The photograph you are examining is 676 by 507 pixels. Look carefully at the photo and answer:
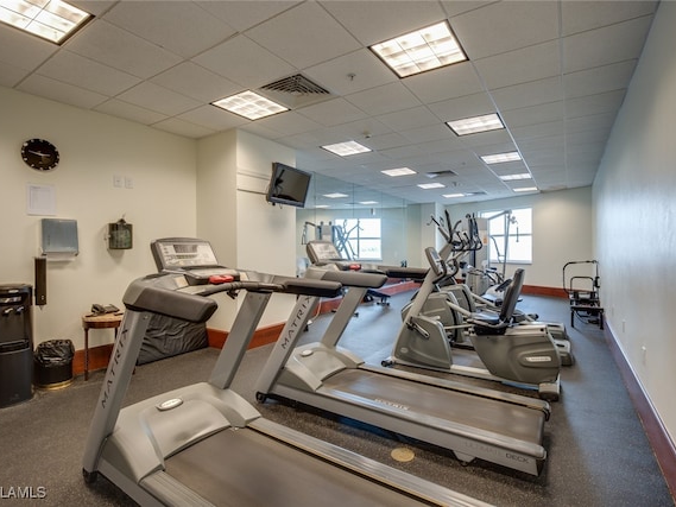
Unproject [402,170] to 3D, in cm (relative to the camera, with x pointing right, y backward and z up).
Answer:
(127, -696, 163)

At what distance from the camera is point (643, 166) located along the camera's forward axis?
2.71m

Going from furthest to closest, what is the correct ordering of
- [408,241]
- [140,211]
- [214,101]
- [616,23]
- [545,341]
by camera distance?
[408,241]
[140,211]
[214,101]
[545,341]
[616,23]

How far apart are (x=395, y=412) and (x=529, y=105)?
11.2 ft

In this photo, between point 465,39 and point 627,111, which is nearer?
point 465,39

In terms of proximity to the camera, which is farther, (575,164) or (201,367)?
(575,164)

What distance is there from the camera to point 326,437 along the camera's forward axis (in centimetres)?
252

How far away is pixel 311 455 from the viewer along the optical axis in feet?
6.72

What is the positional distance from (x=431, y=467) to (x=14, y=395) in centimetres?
344

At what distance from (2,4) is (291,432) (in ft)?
10.8

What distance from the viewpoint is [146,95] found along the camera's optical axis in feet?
11.8

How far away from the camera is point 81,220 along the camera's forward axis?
390cm

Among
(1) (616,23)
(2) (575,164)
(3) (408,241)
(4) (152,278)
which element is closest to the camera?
(4) (152,278)

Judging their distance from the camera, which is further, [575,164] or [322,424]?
[575,164]

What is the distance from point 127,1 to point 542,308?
27.5 feet

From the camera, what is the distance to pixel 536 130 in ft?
14.8

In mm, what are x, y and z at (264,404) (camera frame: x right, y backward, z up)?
(-623, -3058, -1288)

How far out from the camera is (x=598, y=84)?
10.8 ft

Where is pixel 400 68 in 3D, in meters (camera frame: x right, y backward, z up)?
(0.55, -3.08, 1.60)

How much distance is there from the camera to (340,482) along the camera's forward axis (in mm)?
1820

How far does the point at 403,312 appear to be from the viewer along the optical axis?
4.39m

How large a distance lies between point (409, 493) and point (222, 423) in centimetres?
122

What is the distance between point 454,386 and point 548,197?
8.68m
